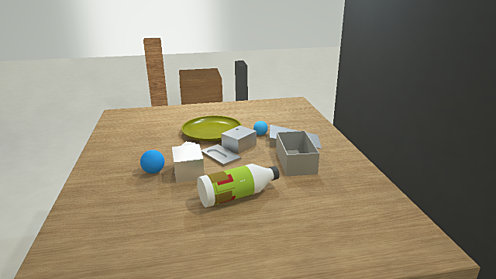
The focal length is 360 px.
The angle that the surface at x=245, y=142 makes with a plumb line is 0°.
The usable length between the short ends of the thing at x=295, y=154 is 12.9 centimeters.
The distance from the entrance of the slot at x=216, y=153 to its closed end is 0.4 centimeters.
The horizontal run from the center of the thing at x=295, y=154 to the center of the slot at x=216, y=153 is 20.6 centimeters.
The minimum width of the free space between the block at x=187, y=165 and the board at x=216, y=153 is 3.2 centimeters.
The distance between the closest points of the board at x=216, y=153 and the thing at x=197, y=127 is 1.7 centimeters.
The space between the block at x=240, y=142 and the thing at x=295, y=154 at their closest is 6.6 centimeters.
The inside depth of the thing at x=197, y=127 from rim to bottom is 1.6 centimeters.
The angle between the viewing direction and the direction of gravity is 65°.
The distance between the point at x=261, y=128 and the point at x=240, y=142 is 11.7 centimeters.
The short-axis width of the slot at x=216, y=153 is 2.9 centimeters.
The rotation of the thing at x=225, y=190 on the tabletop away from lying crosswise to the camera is 26°.
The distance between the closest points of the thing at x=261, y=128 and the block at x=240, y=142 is 4.2 centimeters.
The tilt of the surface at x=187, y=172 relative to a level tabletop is 90°.
